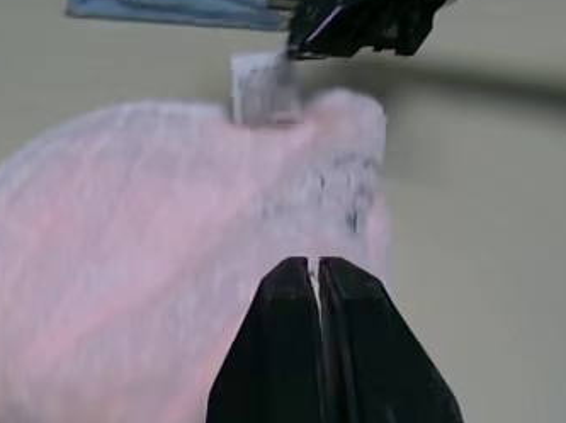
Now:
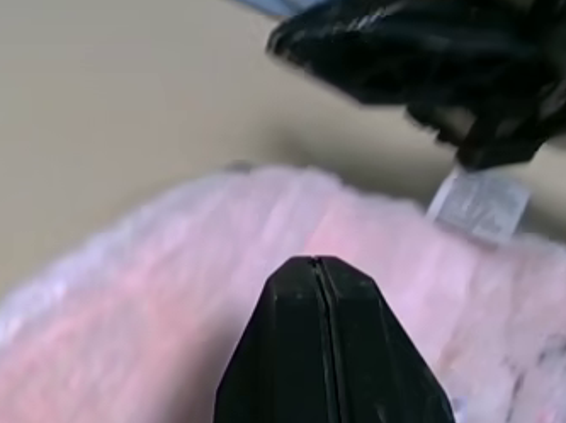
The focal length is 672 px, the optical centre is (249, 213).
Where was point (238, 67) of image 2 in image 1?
[97, 71]
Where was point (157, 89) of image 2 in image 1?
[32, 114]
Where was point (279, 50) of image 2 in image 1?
moved
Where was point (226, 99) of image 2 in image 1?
[93, 101]
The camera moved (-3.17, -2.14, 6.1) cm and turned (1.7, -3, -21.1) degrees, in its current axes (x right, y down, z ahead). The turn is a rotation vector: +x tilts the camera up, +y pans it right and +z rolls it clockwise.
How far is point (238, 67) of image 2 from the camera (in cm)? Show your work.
In image 1: (97, 71)
Lens distortion: small
With the camera's turn undone = (97, 71) rotated by (-1.7, 3, 21.1) degrees = (190, 54)
Disparity in x = 190 - 238 = -48 px
Pixels from centre = 190 - 249 = -59 px
Depth = (focal length * move right - pixels from centre * move ahead) / disparity = (672 * (-3.17) - (-59) * 6.1) / (-48) = (-2130.24 - (-359.9)) / (-48) = -1770.34 / (-48) = 36.9 cm
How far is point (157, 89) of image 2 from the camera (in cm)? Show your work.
In image 1: (32, 114)
Lens distortion: small
With the camera's turn undone = (32, 114) rotated by (-1.7, 3, 21.1) degrees = (116, 71)
Disparity in x = 116 - 157 = -41 px
Pixels from centre = 116 - 249 = -133 px
Depth = (focal length * move right - pixels from centre * move ahead) / disparity = (672 * (-3.17) - (-133) * 6.1) / (-41) = (-2130.24 - (-811.3)) / (-41) = -1318.94 / (-41) = 32.2 cm
